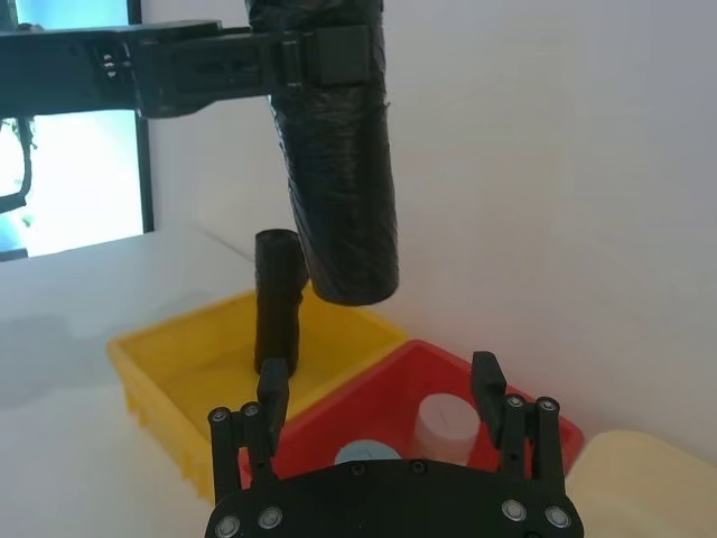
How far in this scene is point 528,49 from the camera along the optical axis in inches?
15.25

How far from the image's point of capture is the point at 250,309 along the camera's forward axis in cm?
50.5

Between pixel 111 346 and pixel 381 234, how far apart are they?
29.8 cm

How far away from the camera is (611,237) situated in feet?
1.250

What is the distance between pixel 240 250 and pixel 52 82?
1.912 ft

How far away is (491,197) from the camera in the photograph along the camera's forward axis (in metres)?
0.450

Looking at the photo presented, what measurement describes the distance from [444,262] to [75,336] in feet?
1.395

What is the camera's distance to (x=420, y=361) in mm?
461

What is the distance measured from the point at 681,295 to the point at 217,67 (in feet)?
1.259

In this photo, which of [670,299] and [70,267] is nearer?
[670,299]

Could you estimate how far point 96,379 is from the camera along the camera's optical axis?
441 mm

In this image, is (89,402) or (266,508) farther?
(89,402)

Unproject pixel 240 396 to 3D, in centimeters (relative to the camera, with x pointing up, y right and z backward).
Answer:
(-12.9, -12.2, -44.6)

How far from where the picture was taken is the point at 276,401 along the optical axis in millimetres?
150

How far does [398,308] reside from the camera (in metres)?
0.568

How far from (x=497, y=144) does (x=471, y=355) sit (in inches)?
9.36

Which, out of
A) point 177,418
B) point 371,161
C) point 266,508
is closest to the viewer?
point 266,508

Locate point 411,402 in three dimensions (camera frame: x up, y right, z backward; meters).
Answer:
(-0.141, 0.054, -0.462)

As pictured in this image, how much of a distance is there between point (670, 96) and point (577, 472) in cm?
31.1

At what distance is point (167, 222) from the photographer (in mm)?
876

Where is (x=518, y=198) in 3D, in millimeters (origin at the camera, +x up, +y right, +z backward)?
(69, 154, -431)

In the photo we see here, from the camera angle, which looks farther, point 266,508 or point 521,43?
point 521,43

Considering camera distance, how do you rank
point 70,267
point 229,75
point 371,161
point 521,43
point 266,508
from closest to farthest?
1. point 266,508
2. point 229,75
3. point 371,161
4. point 521,43
5. point 70,267
